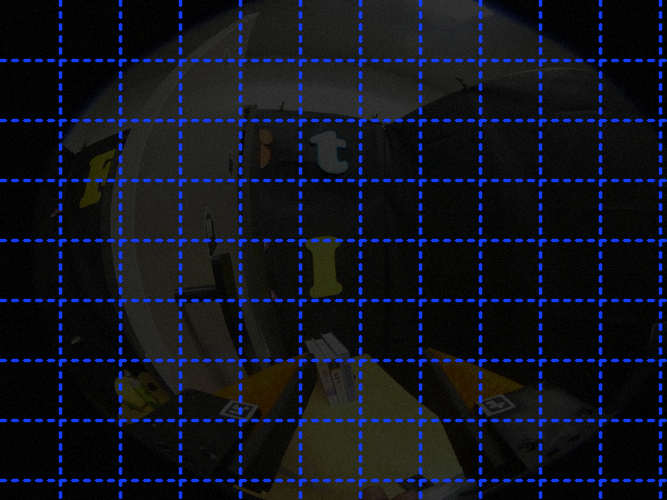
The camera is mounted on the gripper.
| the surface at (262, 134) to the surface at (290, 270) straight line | 73.6 centimetres. |
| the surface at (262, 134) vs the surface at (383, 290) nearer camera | The surface at (262, 134). |
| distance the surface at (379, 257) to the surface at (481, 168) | 67.7 centimetres. |
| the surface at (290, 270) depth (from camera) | 98.6 centimetres. |
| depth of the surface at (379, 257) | 111.0 centimetres. |
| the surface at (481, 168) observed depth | 60.0 centimetres. |
